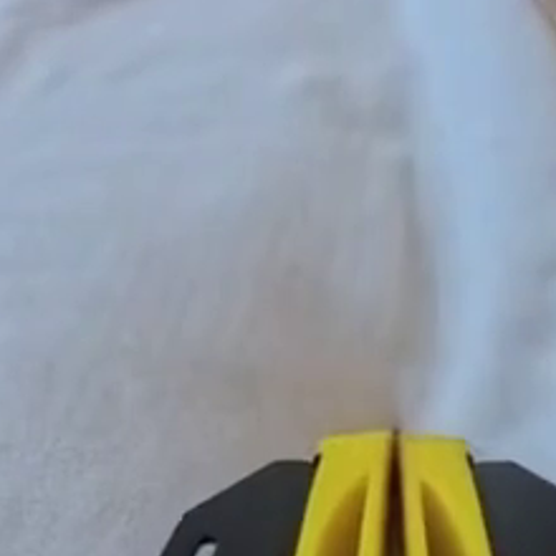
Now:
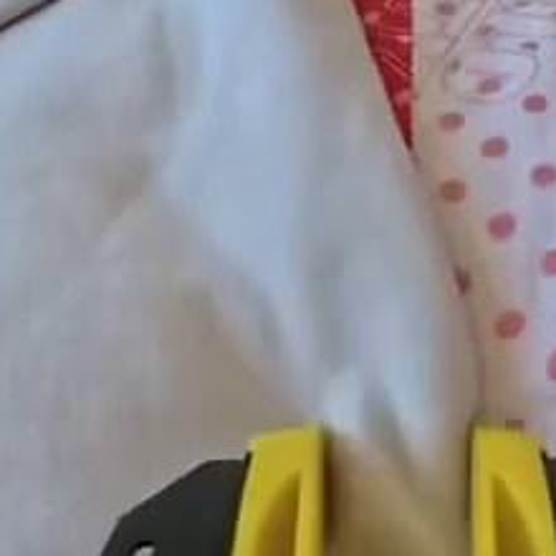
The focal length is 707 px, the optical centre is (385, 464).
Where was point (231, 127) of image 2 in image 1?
[535, 399]
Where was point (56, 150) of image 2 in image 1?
[274, 322]
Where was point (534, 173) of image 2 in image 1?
out of view
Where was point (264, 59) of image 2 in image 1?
out of view
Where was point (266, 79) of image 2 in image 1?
out of view
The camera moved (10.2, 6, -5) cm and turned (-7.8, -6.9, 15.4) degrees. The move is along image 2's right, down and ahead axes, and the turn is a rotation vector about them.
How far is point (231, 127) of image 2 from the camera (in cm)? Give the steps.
Same point in image 1: (535, 399)
Lens distortion: too large to triangulate
Estimated depth ≈ 21.8 cm
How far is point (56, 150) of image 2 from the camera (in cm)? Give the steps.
Same point in image 1: (274, 322)
Lens distortion: too large to triangulate
Estimated depth ≈ 23.2 cm
